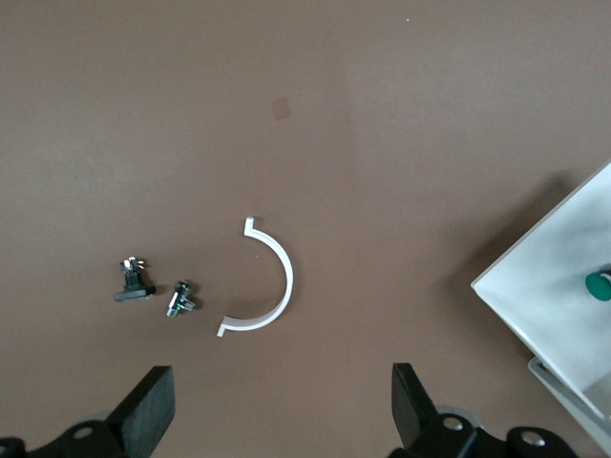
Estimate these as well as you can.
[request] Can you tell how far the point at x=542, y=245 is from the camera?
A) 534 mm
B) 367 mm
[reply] A)
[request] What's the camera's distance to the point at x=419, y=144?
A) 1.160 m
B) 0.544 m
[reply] B)
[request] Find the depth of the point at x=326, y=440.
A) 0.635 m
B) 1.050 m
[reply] A)
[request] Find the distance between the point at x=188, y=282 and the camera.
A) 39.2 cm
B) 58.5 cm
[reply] B)
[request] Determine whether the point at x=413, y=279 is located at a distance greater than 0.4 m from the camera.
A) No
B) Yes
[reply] B)
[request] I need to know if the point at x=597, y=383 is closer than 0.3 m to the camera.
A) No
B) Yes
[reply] A)
